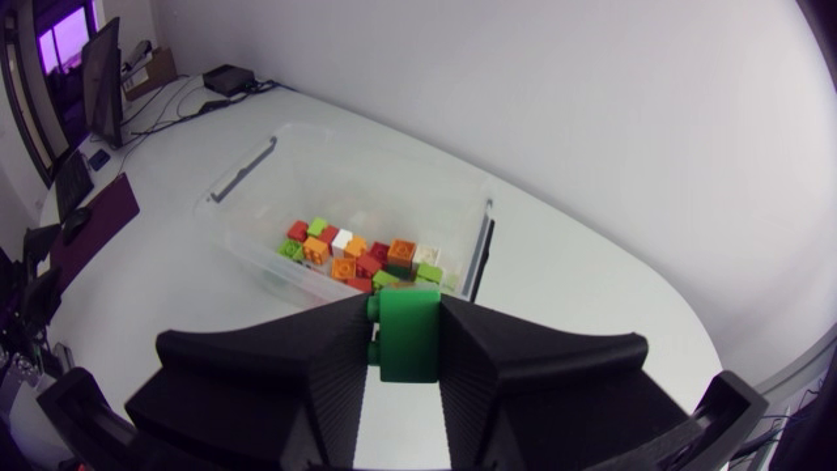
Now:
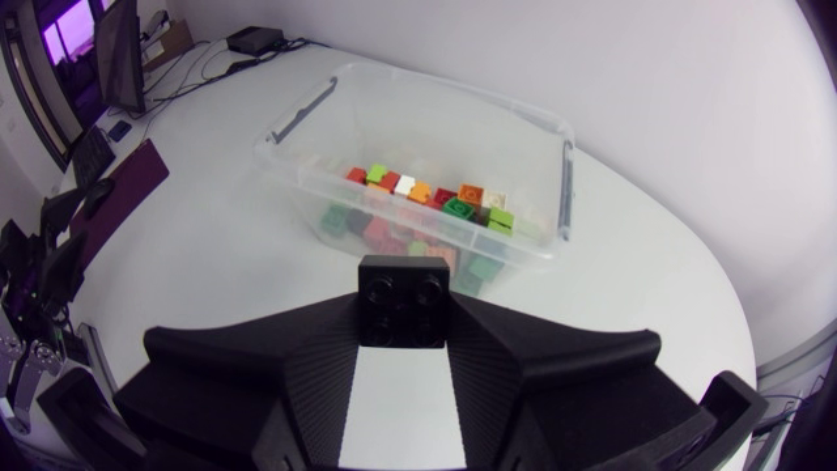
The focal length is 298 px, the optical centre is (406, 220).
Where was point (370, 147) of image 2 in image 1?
[313, 201]
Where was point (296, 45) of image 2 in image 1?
[265, 87]
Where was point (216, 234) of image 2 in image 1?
[177, 275]
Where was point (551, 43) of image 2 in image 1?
[500, 90]
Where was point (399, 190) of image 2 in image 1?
[336, 244]
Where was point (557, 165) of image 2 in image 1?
[478, 224]
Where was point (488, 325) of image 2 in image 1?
on the gripper
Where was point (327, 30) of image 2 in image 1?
[295, 74]
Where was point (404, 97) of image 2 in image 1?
[339, 156]
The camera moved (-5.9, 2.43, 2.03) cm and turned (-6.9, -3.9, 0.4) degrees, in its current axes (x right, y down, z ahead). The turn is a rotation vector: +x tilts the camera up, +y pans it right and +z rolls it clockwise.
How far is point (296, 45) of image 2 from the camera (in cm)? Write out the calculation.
In image 1: (265, 87)
Lens distortion: too large to triangulate
Estimated depth ≈ 77.7 cm
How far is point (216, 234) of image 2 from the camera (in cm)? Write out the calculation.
In image 1: (177, 275)
Lens distortion: too large to triangulate
Estimated depth ≈ 39.2 cm
